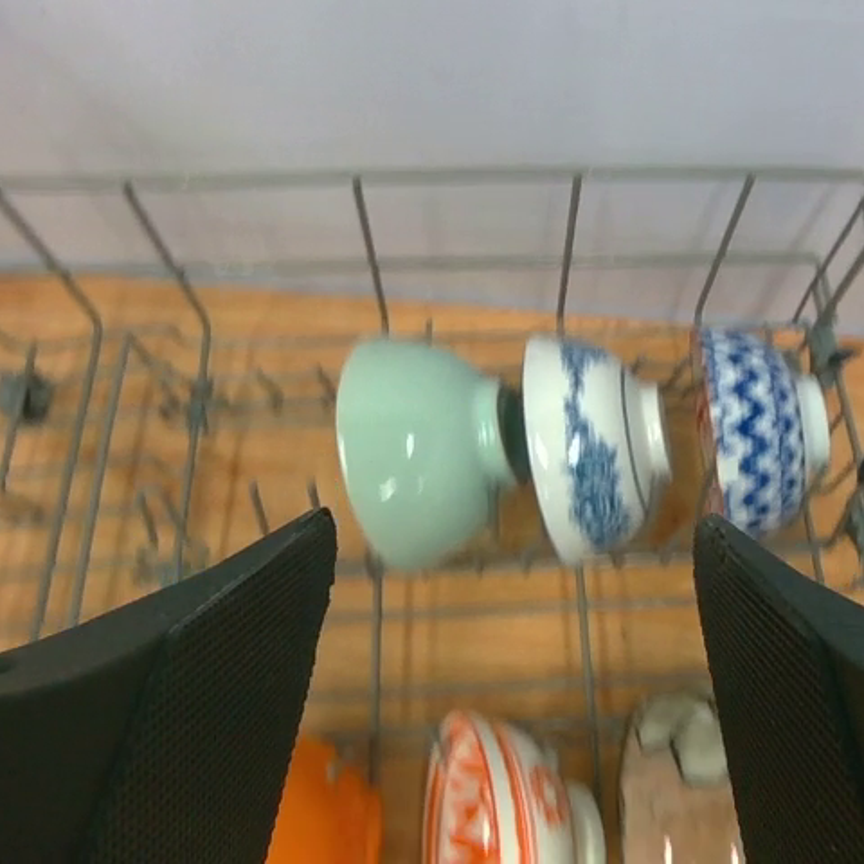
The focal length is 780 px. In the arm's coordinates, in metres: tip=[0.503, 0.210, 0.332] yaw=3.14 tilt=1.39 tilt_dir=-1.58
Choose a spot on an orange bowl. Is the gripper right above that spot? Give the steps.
Orange bowl: at (324, 832)
Spot straight below the gripper: (520, 722)
Error right in the image ~ -0.075 m
Error up in the image ~ -0.045 m
Image right, in the arm's axes = (cos(yaw), sin(yaw)) = (cos(3.14), sin(3.14)) = (-1.000, 0.002)
Image up, in the arm's axes = (-sin(yaw), cos(yaw)) = (-0.002, -1.000)
Move = error right * image right + error up * image up = -0.075 * (-1.000, 0.002) + (-0.045) * (-0.002, -1.000) = (0.075, 0.045) m
Goal = tip + move = (0.503, 0.210) + (0.075, 0.045) = (0.578, 0.255) m
Length of the move = sqrt(0.075**2 + 0.045**2) = 0.087 m
Lined up (within 0.02 m)? 0.087 >= 0.02, so no
